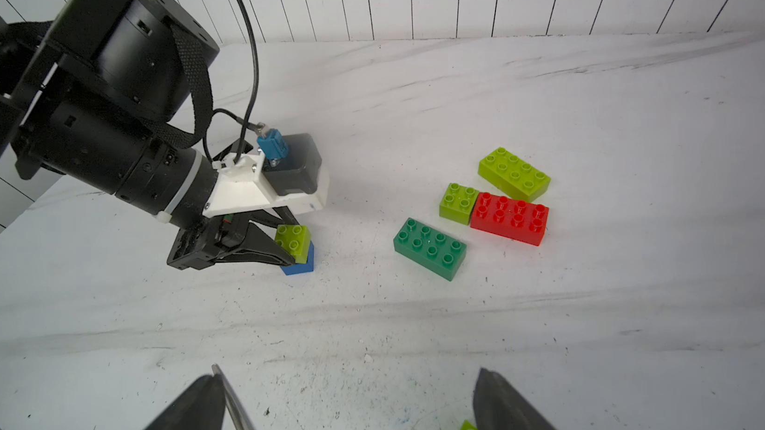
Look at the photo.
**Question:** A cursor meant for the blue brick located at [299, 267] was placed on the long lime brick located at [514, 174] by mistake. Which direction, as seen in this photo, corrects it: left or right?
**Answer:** left

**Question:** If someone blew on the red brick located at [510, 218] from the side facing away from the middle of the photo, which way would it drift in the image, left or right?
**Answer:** left

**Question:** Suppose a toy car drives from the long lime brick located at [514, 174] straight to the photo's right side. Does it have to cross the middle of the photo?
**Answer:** no

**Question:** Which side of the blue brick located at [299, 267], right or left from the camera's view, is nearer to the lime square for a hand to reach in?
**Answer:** right

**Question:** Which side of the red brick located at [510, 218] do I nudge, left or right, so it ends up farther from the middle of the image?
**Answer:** left

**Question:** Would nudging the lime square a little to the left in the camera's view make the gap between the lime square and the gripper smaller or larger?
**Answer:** smaller

